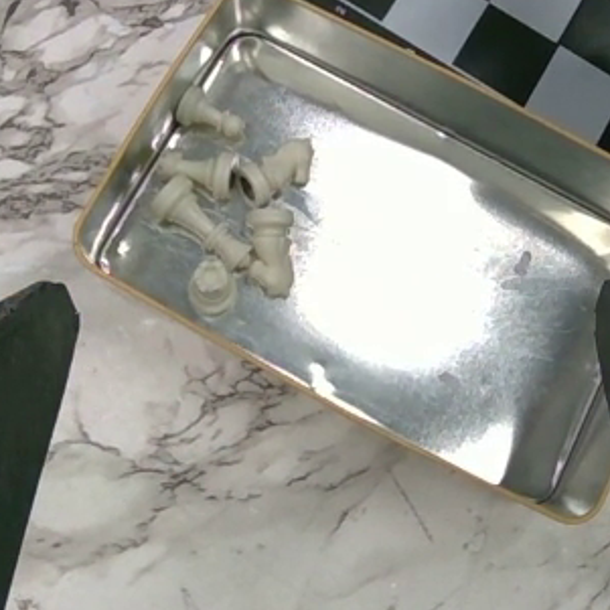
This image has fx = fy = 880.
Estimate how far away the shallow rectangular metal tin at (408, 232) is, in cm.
31.8
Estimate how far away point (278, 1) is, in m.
0.31
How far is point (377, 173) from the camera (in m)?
0.34
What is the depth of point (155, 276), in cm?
31.5
